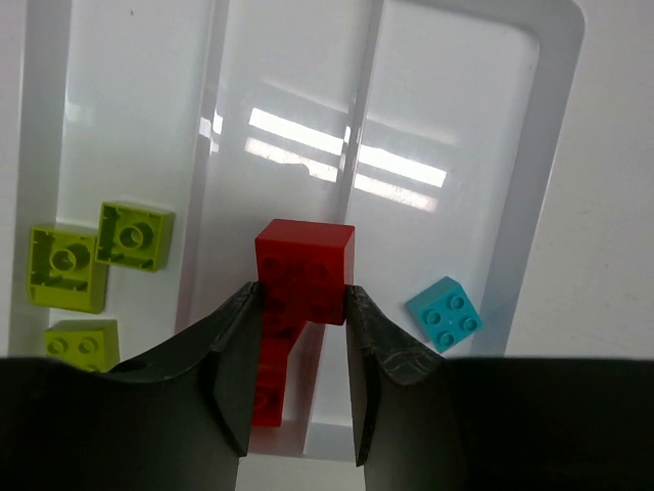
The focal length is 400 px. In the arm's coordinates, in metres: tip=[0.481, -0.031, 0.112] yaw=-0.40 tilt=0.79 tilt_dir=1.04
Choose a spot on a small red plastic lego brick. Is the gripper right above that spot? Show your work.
Small red plastic lego brick: pixel (305, 258)
Going straight down, the gripper lands at: (304, 294)
Error right in the image: about 0.000 m
Error up in the image: about 0.015 m
Image right, in the arm's axes = (cos(yaw), sin(yaw)) = (cos(-0.40), sin(-0.40)) = (0.921, -0.389)
Image up, in the arm's axes = (-sin(yaw), cos(yaw)) = (0.389, 0.921)
Move = error right * image right + error up * image up = 0.000 * (0.921, -0.389) + 0.015 * (0.389, 0.921) = (0.006, 0.014) m
Target = tip + move = (0.481, -0.031) + (0.006, 0.014) = (0.487, -0.017) m
Distance to move = sqrt(0.006^2 + 0.014^2) = 0.015 m
Lined up (within 0.02 m)? 0.015 < 0.02, so yes
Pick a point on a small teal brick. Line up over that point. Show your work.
Small teal brick: pixel (444, 311)
Going straight down, the gripper lands at: (304, 294)
Error right in the image: about 0.087 m
Error up in the image: about -0.028 m
Image right, in the arm's axes = (cos(yaw), sin(yaw)) = (cos(-0.40), sin(-0.40)) = (0.921, -0.389)
Image up, in the arm's axes = (-sin(yaw), cos(yaw)) = (0.389, 0.921)
Move = error right * image right + error up * image up = 0.087 * (0.921, -0.389) + (-0.028) * (0.389, 0.921) = (0.069, -0.060) m
Target = tip + move = (0.481, -0.031) + (0.069, -0.060) = (0.550, -0.091) m
Distance to move = sqrt(0.069^2 + (-0.060)^2) = 0.091 m
Lined up already (within 0.02 m)? 0.091 >= 0.02, so no
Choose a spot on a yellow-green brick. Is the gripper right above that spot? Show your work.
Yellow-green brick: pixel (80, 343)
Going straight down, the gripper lands at: (304, 294)
Error right in the image: about -0.115 m
Error up in the image: about -0.040 m
Image right, in the arm's axes = (cos(yaw), sin(yaw)) = (cos(-0.40), sin(-0.40)) = (0.921, -0.389)
Image up, in the arm's axes = (-sin(yaw), cos(yaw)) = (0.389, 0.921)
Move = error right * image right + error up * image up = -0.115 * (0.921, -0.389) + (-0.040) * (0.389, 0.921) = (-0.121, 0.008) m
Target = tip + move = (0.481, -0.031) + (-0.121, 0.008) = (0.360, -0.023) m
Distance to move = sqrt((-0.121)^2 + 0.008^2) = 0.121 m
Lined up (within 0.02 m)? 0.121 >= 0.02, so no
